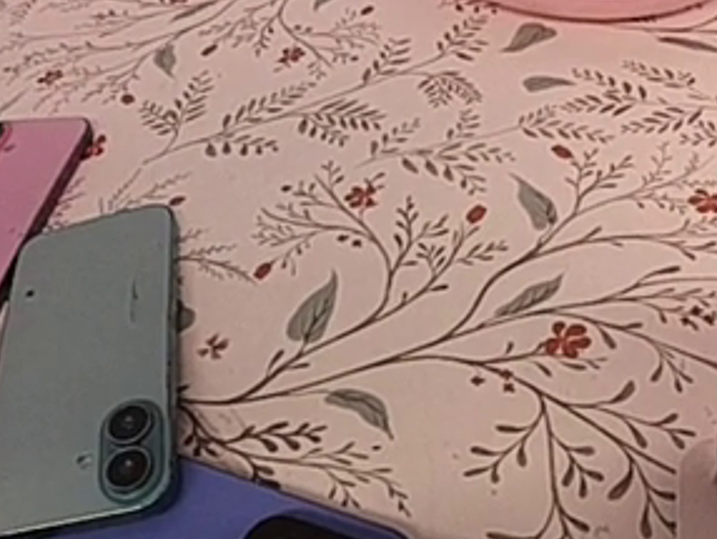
the point at (495, 141) z-depth = 35.6 centimeters
point-to-point distance the point at (259, 274)–the point at (602, 279) = 12.8 centimeters
Euclidean the point at (38, 184)–the point at (241, 76) = 11.1 centimeters
line length the point at (399, 457) to the point at (495, 141) = 15.2 centimeters
the point at (399, 457) depth estimate = 26.5 centimeters
the point at (38, 184) depth from viewpoint = 37.3 centimeters
the point at (241, 76) distance to camera = 41.4 centimeters
